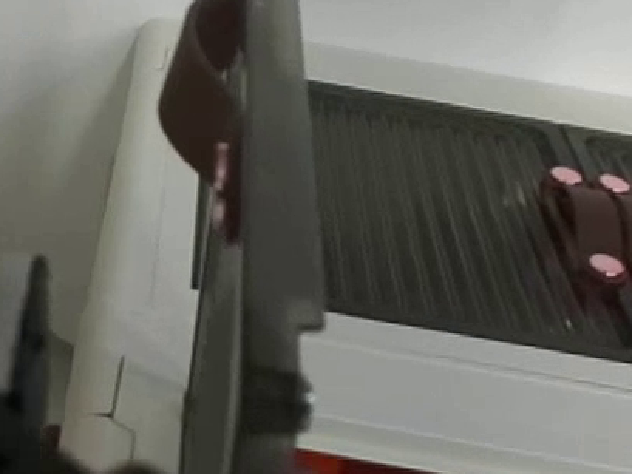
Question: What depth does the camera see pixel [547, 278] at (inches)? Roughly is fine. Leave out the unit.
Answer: 21

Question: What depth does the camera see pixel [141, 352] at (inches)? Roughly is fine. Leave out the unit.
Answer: 17

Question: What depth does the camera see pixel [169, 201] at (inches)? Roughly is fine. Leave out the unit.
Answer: 21

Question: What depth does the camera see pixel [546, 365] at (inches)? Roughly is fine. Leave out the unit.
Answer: 19

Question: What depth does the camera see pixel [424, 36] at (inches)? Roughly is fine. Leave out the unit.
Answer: 26

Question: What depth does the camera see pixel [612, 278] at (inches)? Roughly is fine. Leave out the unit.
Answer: 21

